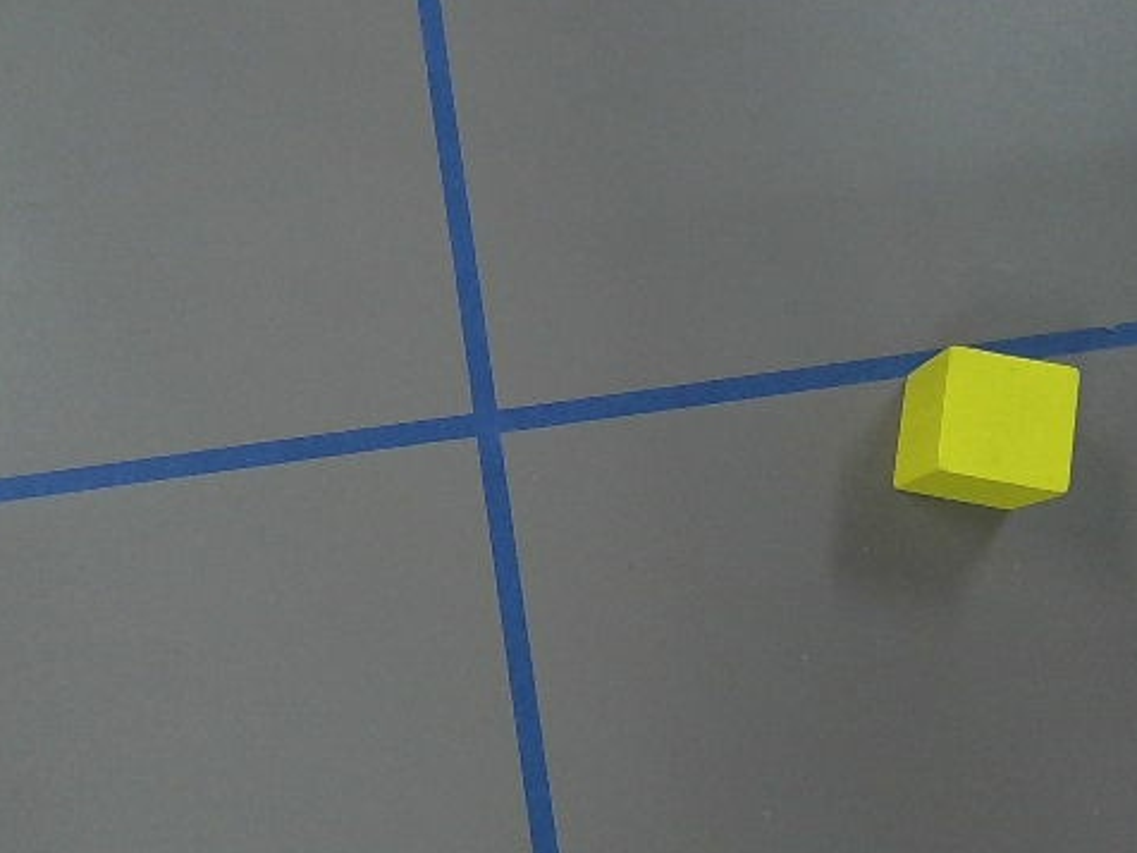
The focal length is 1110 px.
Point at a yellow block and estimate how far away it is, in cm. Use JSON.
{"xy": [987, 419], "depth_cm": 41.7}
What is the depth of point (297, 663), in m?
0.455
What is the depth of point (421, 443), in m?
0.469
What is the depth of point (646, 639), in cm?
45.4
